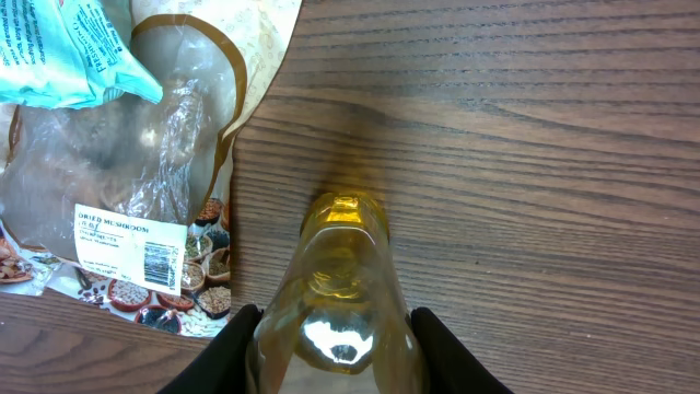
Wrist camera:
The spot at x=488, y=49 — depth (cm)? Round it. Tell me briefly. The camera is 17 centimetres from the spot at x=488, y=49.
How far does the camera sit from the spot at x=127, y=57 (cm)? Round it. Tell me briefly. 14 centimetres.
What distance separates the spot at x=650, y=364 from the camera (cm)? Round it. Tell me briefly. Its depth is about 19 centimetres.
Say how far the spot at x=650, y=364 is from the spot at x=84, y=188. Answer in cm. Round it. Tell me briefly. 30 centimetres or so.
